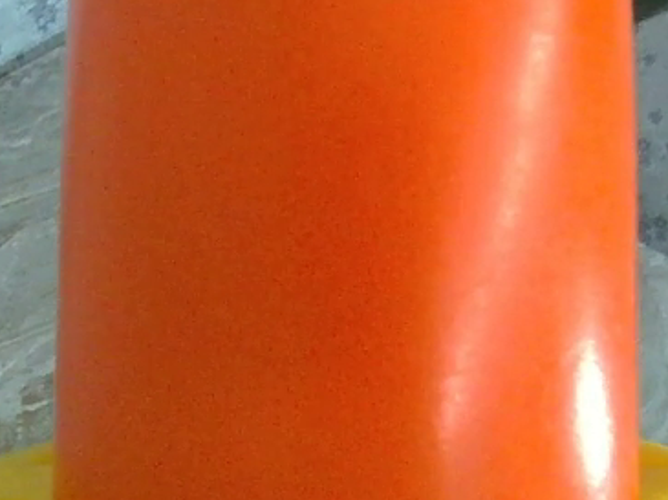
camera to the point at [524, 176] longer than camera to the point at [17, 112]? Write 1 for yes and 0 for no.

0

Where along the depth axis is the orange bottle at [343, 213], counting from the camera?

Depth: 5.0 centimetres.

Camera distance of the point at [50, 24]?

It's about 59.9 centimetres away.

